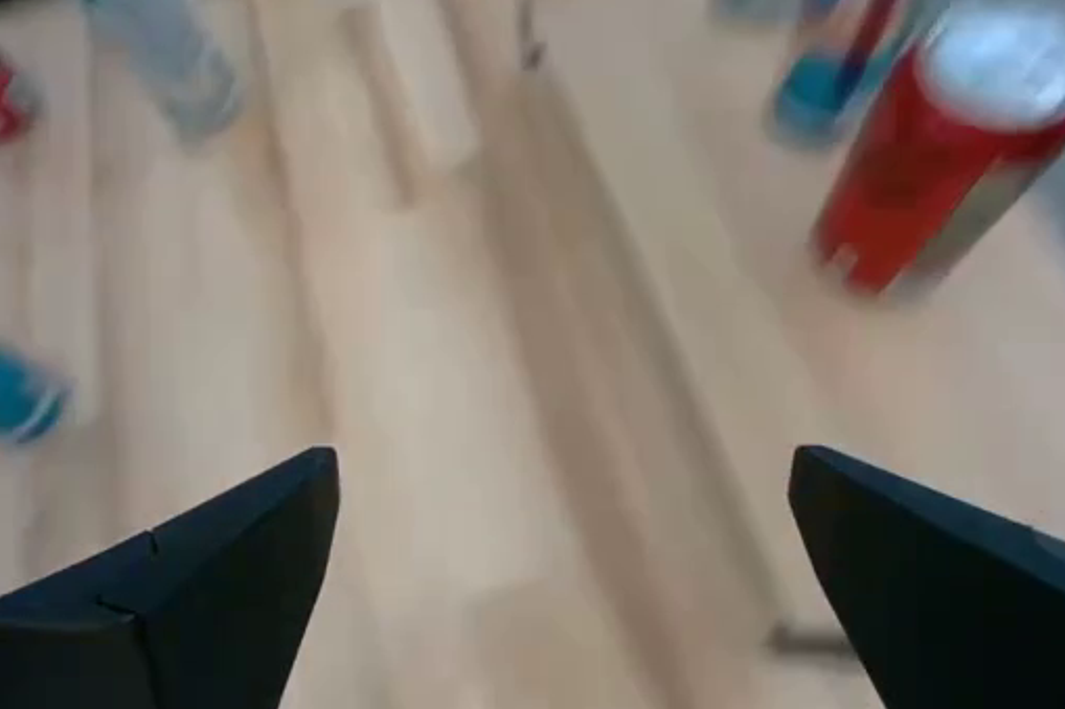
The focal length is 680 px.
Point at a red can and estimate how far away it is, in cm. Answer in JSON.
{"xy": [978, 113], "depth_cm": 22.4}
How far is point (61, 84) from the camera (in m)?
0.526
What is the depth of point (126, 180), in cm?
47.9
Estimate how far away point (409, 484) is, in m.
0.370
